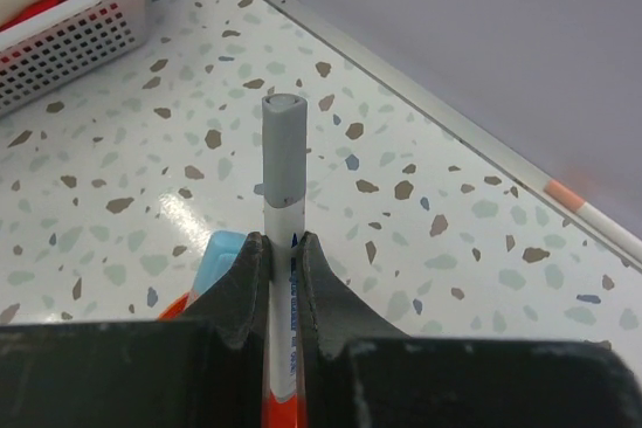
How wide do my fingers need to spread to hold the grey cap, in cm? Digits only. 1.3
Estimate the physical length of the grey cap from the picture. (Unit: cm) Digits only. 3.3
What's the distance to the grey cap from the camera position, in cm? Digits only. 12.5
